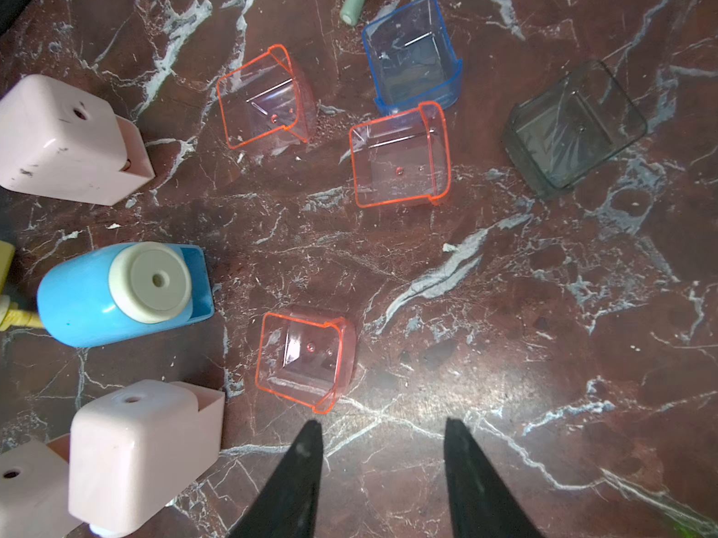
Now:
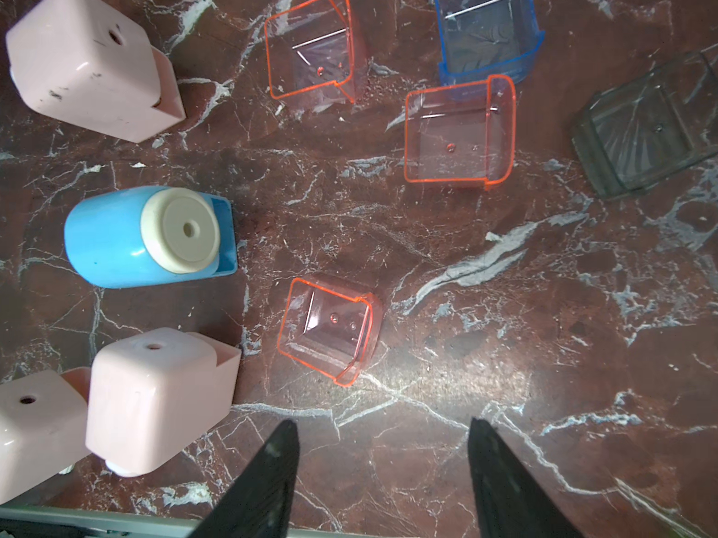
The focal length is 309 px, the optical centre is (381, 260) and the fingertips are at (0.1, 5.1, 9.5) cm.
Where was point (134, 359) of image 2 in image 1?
[112, 414]
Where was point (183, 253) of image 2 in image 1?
[154, 303]
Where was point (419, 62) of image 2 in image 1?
[362, 98]
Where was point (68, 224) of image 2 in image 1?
[41, 291]
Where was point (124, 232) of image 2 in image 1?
[93, 290]
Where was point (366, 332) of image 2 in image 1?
[342, 356]
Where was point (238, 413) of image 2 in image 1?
[227, 458]
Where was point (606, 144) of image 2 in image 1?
[534, 149]
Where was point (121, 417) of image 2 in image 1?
[101, 476]
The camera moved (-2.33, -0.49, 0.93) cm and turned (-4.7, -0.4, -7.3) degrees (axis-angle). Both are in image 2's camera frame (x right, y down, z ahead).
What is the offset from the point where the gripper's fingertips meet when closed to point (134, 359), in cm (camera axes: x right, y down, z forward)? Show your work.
Same point in image 1: (112, 414)
Lens distortion: small
Without the rotation = (112, 414) rotated by (4.7, 0.4, 7.3) degrees = (109, 349)
Shift in x = 109 - 134 = -25 px
Pixels from centre = 109 - 381 = -272 px
Depth = (focal length * move right - pixels from centre * move ahead) / shift = (309 * (-2.33) - (-272) * 0.93) / (-25) = (-719.97 - (-252.96)) / (-25) = -467.01 / (-25) = 18.7 cm
Right of the camera: about -15.0 cm
Down from the camera: about 5.6 cm
From the fingertips = (right, down, depth) - fingertips = (-15.0, 5.6, 18.7) - (0.1, 5.1, 9.5) = (-15.1, 0.5, 9.2) cm
Between the fingers? no
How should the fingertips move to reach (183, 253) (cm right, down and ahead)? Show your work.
Same point in image 1: (154, 303)
Lens distortion: small
Without the rotation = (154, 303) rotated by (4.7, 0.4, 7.3) degrees = (156, 249)
Shift in x = 156 - 183 = -27 px
Pixels from centre = 156 - 381 = -225 px
Depth = (focal length * move right - pixels from centre * move ahead) / shift = (309 * (-2.33) - (-225) * 0.93) / (-27) = (-719.97 - (-209.25)) / (-27) = -510.72 / (-27) = 18.9 cm
Right of the camera = (x - centre x) * depth / focal length = (183 - 381) * 18.9 / 309 = -12.1 cm
Down from the camera = (y - centre y) * depth / focal length = (253 - 260) * 18.9 / 309 = -0.4 cm
From the fingertips = (right, down, depth) - fingertips = (-12.1, -0.4, 18.9) - (0.1, 5.1, 9.5) = (-12.2, -5.5, 9.4) cm
Between the fingers? no
